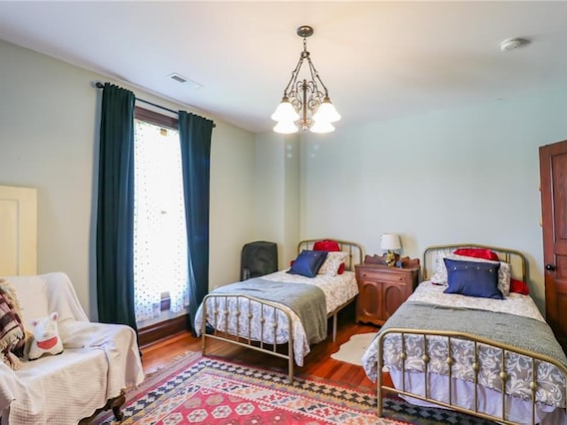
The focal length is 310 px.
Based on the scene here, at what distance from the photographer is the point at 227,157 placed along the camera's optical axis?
433 centimetres

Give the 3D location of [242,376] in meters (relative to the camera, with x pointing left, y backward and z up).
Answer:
(0.35, -2.65, -1.38)

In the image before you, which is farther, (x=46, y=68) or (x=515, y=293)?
(x=515, y=293)

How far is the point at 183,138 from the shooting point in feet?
11.9

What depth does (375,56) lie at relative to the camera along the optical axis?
2.55 metres

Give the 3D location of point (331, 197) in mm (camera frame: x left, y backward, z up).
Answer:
(-717, -4627, 229)

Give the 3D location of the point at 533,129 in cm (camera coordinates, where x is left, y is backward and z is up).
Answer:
(-270, -335, 90)

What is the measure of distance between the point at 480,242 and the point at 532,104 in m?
1.59

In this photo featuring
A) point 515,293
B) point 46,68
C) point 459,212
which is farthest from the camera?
point 459,212

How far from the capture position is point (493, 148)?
356 centimetres

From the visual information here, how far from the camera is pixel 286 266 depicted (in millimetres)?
4605

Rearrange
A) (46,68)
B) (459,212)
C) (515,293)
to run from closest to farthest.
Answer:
(46,68) < (515,293) < (459,212)

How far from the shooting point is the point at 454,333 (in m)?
1.89

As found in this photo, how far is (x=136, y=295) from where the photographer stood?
3.22m

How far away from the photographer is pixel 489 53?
8.15 ft

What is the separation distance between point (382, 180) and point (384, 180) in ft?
0.09

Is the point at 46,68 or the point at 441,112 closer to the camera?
the point at 46,68

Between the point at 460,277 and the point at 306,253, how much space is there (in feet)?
5.79

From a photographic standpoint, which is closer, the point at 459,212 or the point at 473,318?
the point at 473,318

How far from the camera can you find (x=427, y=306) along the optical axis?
102 inches

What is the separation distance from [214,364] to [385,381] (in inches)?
58.8

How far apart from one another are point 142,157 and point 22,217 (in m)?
1.20

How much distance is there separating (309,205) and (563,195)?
9.60 feet
